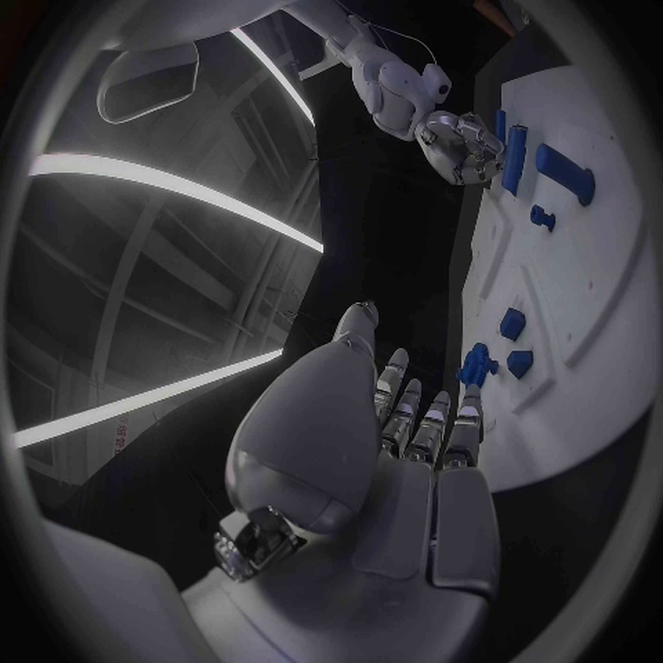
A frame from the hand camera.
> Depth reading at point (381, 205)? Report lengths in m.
Approximately 1.24 meters.
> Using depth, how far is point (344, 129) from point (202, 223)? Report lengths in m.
Approximately 1.74 meters.
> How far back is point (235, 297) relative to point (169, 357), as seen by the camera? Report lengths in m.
Approximately 0.68 meters.
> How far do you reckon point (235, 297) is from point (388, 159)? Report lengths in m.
Approximately 2.32 meters.
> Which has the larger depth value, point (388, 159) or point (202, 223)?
Point (202, 223).
